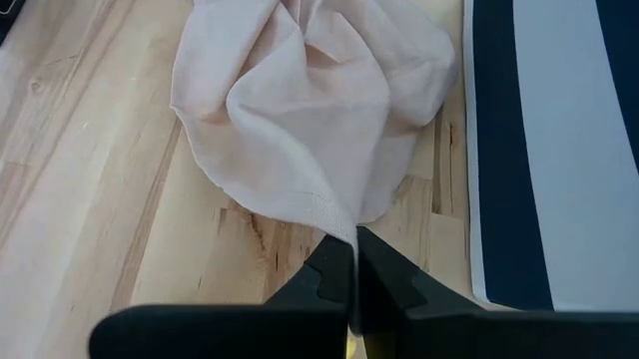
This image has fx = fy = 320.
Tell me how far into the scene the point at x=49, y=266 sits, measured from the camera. Around 214 mm
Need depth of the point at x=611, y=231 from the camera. Around 156 mm
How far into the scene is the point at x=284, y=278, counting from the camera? Around 247 mm
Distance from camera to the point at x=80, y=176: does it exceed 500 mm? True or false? False
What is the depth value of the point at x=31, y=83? Around 241 mm
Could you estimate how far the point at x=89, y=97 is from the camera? Around 248 mm
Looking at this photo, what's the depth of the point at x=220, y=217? Around 248 mm
